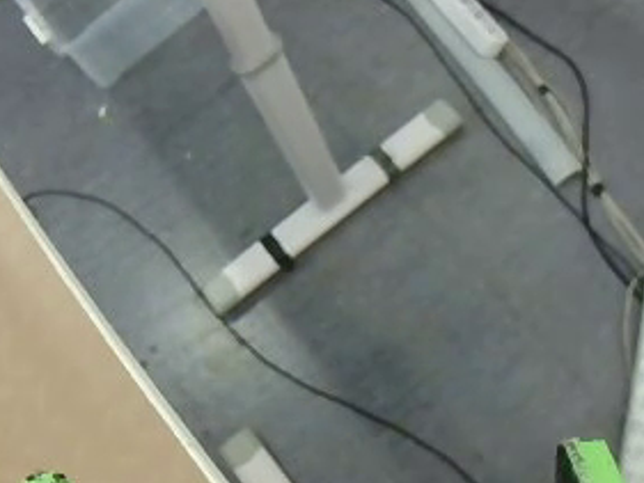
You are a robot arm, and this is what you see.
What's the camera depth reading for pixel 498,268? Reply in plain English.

In camera coordinates, pixel 498,268 has a depth of 1.28 m.

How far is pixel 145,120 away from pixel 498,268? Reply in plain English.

Between pixel 145,120 and pixel 498,268, the distance is 0.72 m.

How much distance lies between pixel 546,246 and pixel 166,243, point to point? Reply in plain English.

The distance from pixel 546,246 to pixel 166,243 is 0.64 m.

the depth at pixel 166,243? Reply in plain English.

Pixel 166,243 sits 1.44 m from the camera.

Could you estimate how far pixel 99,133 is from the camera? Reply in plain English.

The range from the camera to pixel 99,133 is 1.57 m.

